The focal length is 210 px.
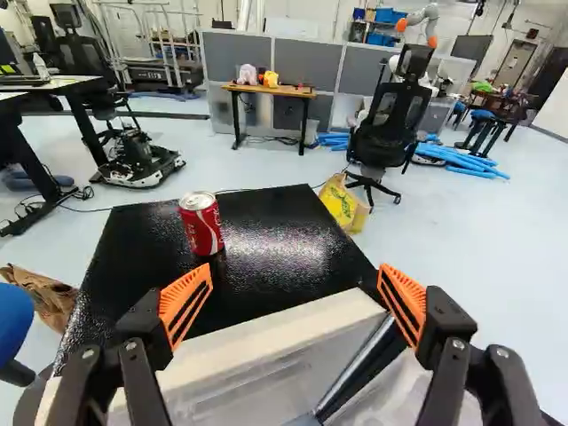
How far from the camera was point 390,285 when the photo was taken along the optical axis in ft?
0.510

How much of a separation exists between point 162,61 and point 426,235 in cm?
571.6

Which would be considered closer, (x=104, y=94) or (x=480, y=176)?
(x=104, y=94)

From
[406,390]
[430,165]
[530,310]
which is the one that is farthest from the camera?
[430,165]

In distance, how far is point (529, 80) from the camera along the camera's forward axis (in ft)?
17.561

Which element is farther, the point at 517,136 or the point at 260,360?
the point at 517,136

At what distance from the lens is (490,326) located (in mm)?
1164

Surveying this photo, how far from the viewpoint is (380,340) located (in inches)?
14.23

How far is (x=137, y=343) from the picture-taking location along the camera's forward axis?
101 millimetres

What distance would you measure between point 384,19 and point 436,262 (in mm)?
7631

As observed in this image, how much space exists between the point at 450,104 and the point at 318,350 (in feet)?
12.439

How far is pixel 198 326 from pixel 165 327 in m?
0.197

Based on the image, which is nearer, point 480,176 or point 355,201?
point 355,201

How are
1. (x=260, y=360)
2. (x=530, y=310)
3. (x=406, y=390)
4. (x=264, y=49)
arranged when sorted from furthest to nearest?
1. (x=264, y=49)
2. (x=530, y=310)
3. (x=406, y=390)
4. (x=260, y=360)

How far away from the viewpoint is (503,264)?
1547 millimetres

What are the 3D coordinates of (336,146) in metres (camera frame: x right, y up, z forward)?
(0.612, 1.058, 2.922)

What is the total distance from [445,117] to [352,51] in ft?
5.328

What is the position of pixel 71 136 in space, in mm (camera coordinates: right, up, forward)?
(-2835, 1118, 2611)

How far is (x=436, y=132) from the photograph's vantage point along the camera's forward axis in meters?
3.113

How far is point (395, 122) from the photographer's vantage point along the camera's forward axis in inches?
61.23

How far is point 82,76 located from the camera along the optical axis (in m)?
1.558

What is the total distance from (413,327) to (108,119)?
128.14 inches

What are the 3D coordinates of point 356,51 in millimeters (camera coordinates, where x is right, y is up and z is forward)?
(767, 2069, 2516)
